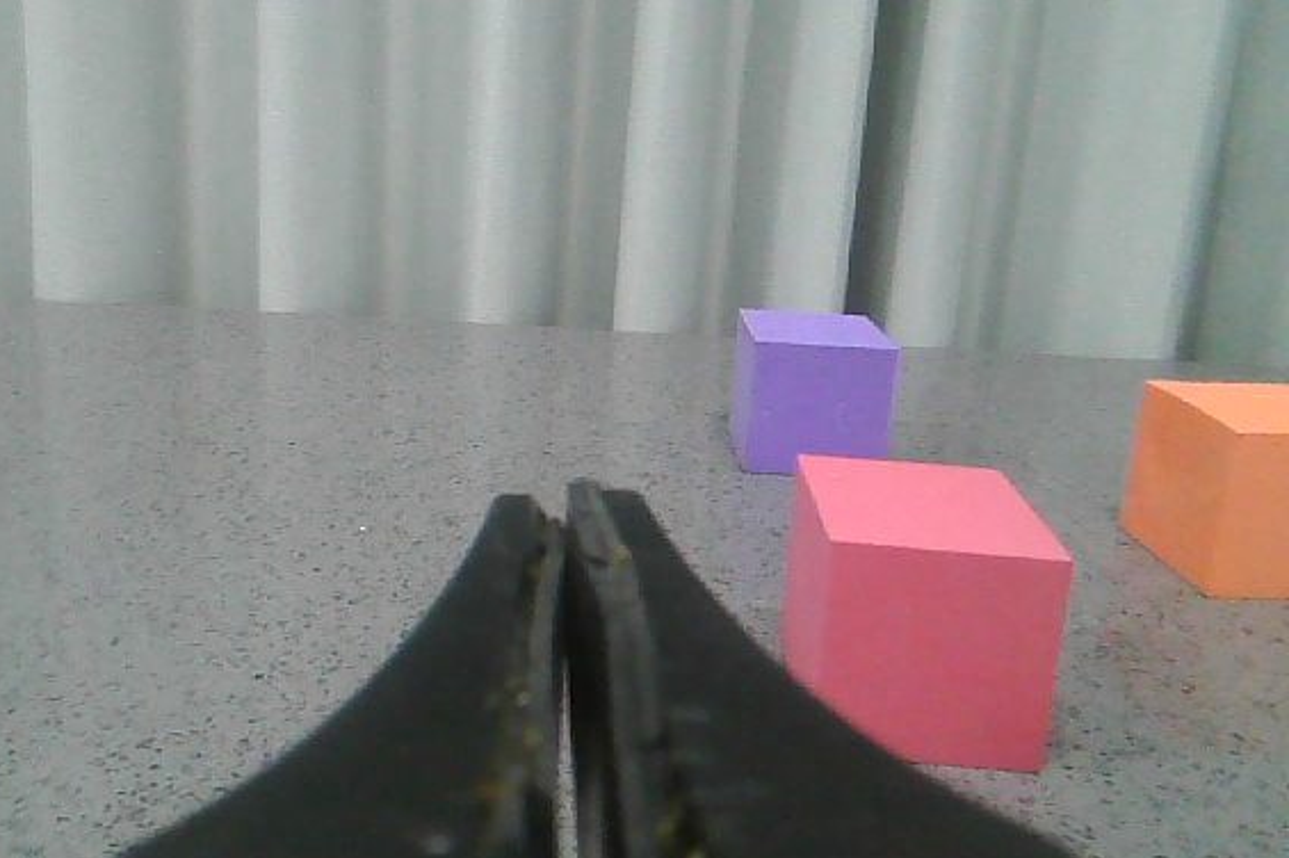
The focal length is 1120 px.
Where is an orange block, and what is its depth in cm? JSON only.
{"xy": [1205, 500], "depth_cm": 39.9}
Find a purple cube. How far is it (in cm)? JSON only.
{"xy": [815, 375], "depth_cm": 47.8}
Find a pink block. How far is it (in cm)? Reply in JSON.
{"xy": [927, 573], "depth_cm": 28.4}
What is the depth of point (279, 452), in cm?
48.7
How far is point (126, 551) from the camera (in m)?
0.39
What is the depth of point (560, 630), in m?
0.11
